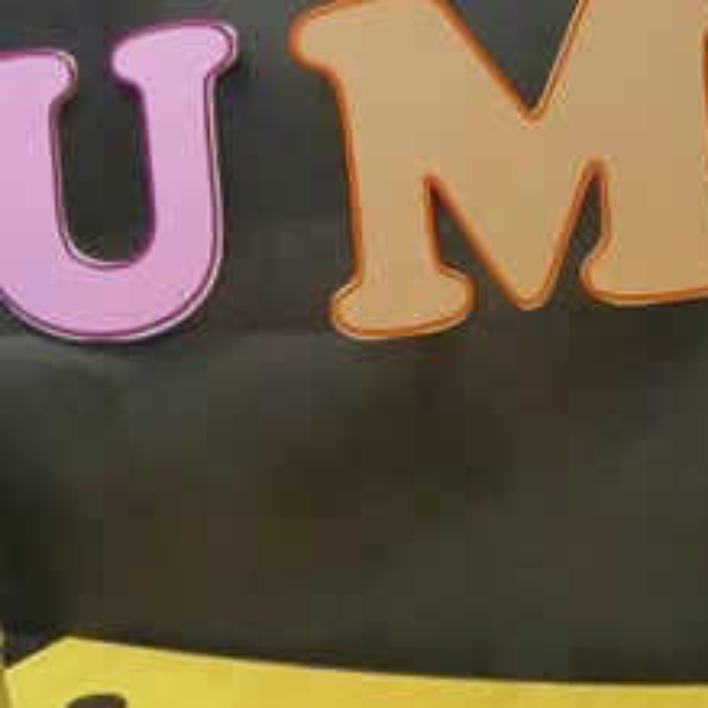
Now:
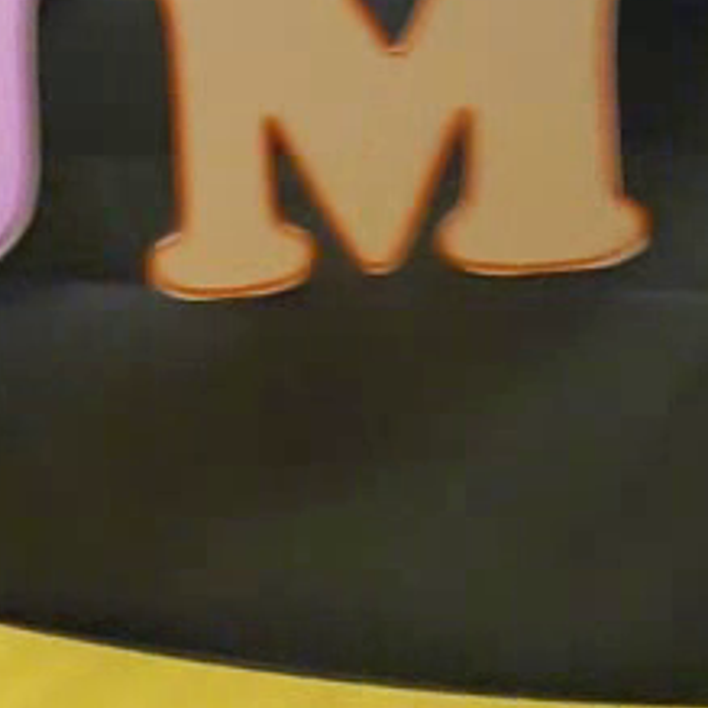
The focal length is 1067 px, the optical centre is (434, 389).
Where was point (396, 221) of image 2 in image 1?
[543, 262]
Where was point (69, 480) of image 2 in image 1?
[263, 506]
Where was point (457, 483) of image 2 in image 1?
[614, 489]
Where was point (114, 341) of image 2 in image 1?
[292, 382]
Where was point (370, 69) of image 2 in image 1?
[512, 132]
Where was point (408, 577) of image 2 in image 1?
[575, 577]
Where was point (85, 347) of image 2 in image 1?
[266, 389]
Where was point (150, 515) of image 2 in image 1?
[338, 535]
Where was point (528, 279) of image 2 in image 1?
[660, 306]
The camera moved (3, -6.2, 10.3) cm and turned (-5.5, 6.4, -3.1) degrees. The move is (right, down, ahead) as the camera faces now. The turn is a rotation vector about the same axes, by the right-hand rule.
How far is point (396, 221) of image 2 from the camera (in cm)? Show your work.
Match in image 1: (543, 262)
Lens distortion: too large to triangulate
Estimated depth ≈ 72.0 cm
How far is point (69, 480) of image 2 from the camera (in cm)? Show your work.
Match in image 1: (263, 506)
Lens distortion: too large to triangulate
Estimated depth ≈ 78.9 cm
